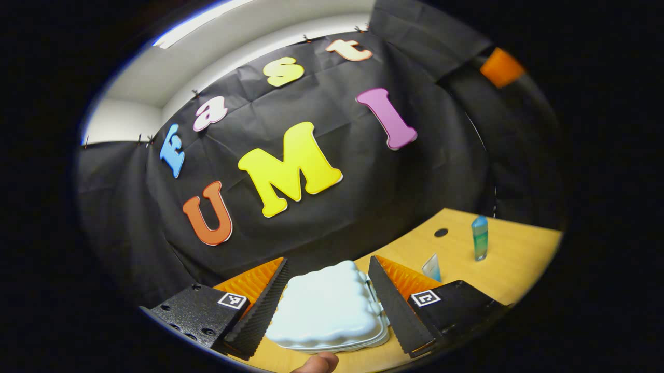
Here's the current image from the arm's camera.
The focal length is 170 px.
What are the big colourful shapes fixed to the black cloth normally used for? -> Spelling out words
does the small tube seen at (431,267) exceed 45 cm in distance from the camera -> No.
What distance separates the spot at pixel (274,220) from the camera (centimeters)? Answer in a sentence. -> In this image, the depth of the spot at pixel (274,220) is roughly 58.1 cm.
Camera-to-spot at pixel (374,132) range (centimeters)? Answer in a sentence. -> The distance from the camera to the spot at pixel (374,132) is 56.6 cm.
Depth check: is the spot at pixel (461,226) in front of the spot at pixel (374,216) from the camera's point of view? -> Yes.
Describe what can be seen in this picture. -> A wide-angle view shows a two-fingered gripper around a pale blue box on a wooden table, with a black cloth backdrop behind it.
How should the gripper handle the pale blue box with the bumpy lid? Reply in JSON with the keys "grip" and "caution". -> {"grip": "hold it gently by opposite sides and keep it level", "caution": "avoid squeezing hard or letting the lid swing open"}
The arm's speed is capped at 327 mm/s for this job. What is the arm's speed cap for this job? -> The arm's speed is capped at 327 mm/s.
